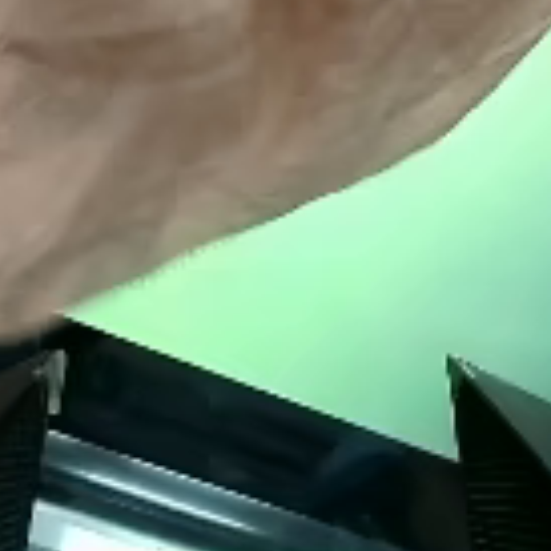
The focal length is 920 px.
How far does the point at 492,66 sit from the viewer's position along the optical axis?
0.926 ft

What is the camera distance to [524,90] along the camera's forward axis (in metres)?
0.289

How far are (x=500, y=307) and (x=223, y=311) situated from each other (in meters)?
0.092

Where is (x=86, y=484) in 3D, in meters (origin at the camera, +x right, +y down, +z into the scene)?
(-0.059, 0.066, 0.287)

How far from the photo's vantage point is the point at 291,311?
11.67 inches

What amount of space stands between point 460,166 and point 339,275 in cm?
5.1

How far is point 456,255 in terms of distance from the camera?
301mm

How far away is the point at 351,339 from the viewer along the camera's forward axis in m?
0.302

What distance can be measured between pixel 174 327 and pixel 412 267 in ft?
0.259

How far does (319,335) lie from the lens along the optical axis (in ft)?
0.984

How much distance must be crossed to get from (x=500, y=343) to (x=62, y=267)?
14.5 centimetres

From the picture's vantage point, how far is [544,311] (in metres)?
0.308

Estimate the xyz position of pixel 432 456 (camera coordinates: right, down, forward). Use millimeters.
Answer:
(53, 61, 311)

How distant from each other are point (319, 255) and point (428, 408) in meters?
0.065

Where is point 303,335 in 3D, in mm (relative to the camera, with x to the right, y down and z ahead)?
(9, 20, 299)

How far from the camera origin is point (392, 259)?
0.978 feet

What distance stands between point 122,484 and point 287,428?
56 mm

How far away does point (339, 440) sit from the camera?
30.4 cm
